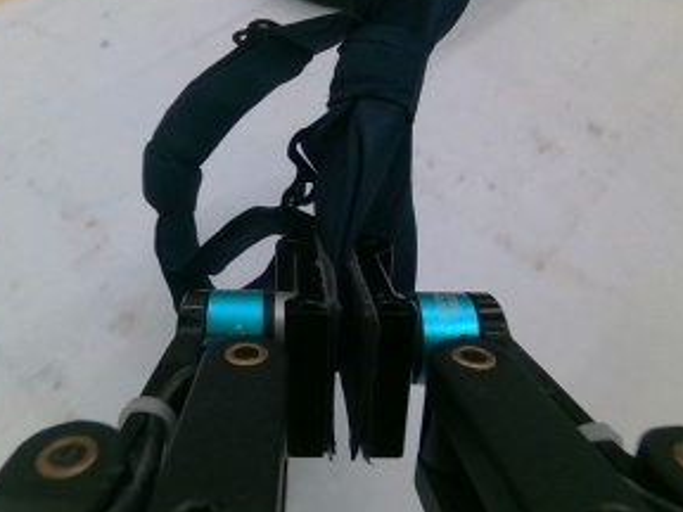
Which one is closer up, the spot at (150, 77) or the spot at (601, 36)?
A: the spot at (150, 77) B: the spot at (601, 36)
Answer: A
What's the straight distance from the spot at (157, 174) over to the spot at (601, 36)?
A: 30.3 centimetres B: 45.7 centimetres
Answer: A
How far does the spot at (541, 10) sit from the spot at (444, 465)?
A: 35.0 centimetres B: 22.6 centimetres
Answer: A
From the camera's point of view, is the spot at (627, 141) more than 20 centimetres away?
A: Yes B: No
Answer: A
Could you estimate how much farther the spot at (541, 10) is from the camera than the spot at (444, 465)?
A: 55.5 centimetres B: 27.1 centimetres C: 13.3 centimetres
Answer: B
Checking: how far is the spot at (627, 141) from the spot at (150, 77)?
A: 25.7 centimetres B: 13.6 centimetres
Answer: A
